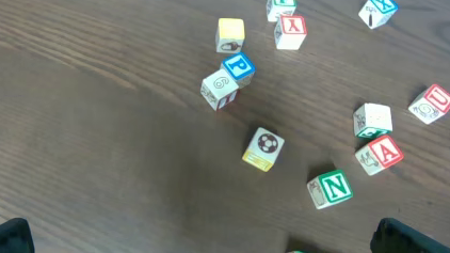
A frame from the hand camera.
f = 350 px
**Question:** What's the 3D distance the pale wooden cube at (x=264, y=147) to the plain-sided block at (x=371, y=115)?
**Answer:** Approx. 13.1 cm.

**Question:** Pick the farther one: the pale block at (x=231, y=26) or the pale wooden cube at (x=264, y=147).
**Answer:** The pale block.

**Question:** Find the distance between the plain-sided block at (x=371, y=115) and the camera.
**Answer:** Approx. 38.2 cm.

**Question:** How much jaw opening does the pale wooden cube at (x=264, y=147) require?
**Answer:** Approx. 2.9 cm.

